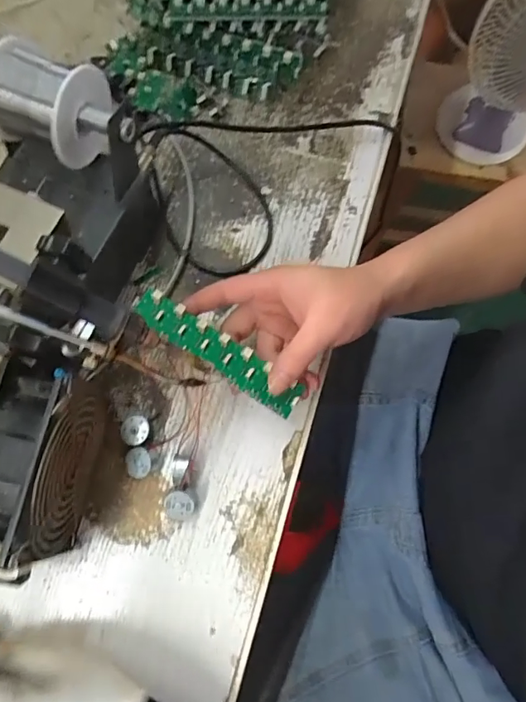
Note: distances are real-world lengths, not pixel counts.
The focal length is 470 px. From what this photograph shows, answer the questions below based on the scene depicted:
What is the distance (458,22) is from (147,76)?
904 millimetres

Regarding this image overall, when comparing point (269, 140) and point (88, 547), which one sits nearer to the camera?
point (88, 547)

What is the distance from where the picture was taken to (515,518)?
1.174 ft

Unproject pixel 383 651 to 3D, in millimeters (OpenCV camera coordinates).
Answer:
(109, 279, 426)

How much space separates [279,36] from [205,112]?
0.293 feet

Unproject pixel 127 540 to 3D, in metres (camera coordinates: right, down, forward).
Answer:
(-0.106, 0.149, 0.350)

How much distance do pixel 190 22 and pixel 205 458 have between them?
14.76 inches

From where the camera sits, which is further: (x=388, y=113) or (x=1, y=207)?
(x=388, y=113)

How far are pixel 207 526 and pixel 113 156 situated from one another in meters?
0.285

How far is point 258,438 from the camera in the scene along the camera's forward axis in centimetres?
38.2

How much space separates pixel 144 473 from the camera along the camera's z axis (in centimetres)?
35.3

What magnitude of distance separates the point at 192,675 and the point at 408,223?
0.985 m

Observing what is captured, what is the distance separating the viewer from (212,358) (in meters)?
0.346

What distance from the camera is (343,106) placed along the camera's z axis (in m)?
0.483

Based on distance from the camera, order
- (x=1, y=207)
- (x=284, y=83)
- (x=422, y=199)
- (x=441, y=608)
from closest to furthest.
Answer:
(x=1, y=207) < (x=441, y=608) < (x=284, y=83) < (x=422, y=199)

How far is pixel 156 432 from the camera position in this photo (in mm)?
379

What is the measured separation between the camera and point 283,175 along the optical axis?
1.503 ft

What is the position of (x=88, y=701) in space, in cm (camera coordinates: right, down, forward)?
(-10.1, 20.3, 24.7)

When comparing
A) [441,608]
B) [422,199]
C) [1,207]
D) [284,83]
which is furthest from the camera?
[422,199]

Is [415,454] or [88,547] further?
[415,454]

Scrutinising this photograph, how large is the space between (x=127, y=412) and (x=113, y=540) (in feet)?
0.337

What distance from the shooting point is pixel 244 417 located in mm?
385

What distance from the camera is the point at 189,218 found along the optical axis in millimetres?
443
